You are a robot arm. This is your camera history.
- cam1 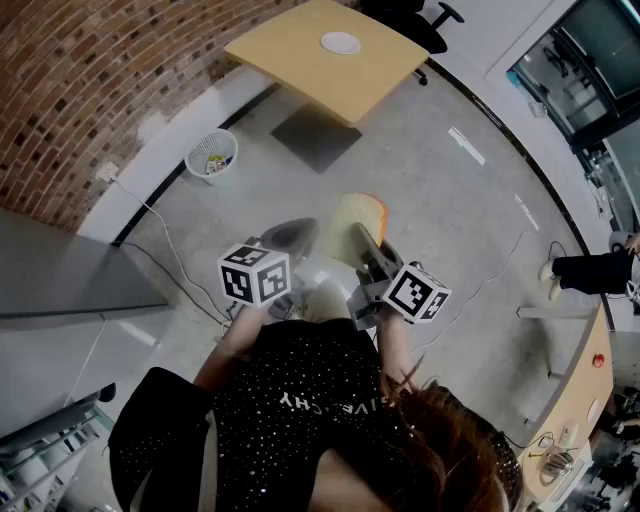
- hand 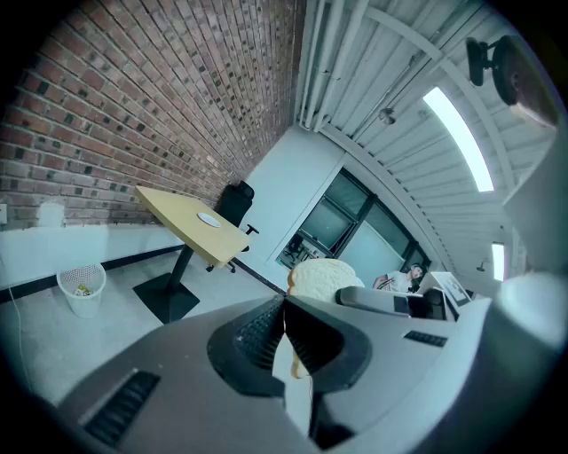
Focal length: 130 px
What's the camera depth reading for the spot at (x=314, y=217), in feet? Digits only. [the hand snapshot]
8.5
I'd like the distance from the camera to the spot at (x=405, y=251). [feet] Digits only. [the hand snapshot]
8.9
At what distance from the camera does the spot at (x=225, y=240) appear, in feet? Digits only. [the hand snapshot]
2.3
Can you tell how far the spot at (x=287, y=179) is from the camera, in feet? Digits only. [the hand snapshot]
7.0
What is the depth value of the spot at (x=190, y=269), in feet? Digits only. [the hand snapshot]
4.3
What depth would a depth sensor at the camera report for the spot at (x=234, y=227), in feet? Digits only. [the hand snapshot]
3.4
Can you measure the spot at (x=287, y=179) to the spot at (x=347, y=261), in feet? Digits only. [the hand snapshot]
6.4
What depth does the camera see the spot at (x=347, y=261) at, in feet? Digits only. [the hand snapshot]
8.3
